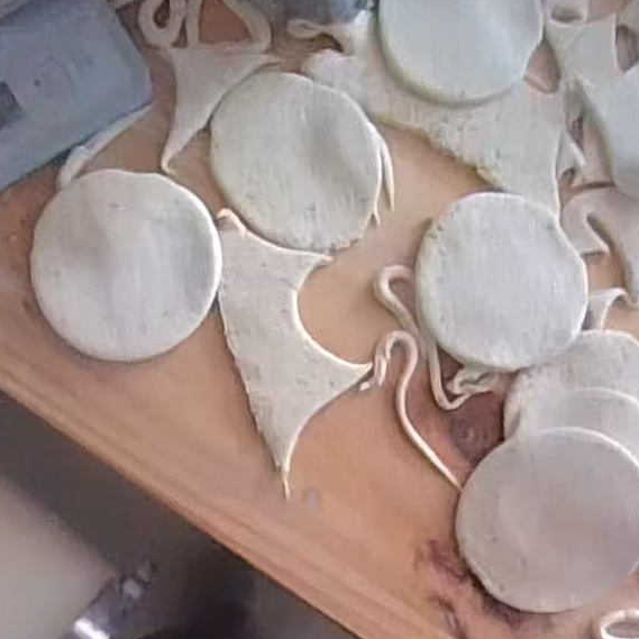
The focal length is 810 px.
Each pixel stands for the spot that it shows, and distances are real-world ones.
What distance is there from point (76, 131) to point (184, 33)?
0.094m

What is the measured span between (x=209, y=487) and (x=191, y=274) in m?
0.129

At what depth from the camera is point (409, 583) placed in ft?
1.584

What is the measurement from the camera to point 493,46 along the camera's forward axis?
21.17 inches

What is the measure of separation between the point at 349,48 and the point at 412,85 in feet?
0.150

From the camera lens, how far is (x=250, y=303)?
1.619 ft

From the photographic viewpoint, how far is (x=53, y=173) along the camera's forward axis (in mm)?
497

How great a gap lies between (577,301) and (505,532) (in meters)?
0.149

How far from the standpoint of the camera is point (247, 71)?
523mm

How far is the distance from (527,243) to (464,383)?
9.4 centimetres

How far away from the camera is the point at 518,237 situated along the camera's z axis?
0.515m

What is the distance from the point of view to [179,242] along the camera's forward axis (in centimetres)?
49.2

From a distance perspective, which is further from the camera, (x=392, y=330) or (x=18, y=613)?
(x=18, y=613)

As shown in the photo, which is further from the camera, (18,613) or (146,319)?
(18,613)

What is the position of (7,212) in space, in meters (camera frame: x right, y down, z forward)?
(-0.190, -0.065, 0.490)

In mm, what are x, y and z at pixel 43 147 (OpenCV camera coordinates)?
(-167, -103, 492)

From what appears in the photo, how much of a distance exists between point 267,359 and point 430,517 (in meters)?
0.138

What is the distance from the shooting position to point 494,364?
50.0 cm

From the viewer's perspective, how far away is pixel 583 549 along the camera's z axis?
48.2cm

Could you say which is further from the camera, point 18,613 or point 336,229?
point 18,613

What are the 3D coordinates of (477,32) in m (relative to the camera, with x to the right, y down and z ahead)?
(0.098, -0.178, 0.538)
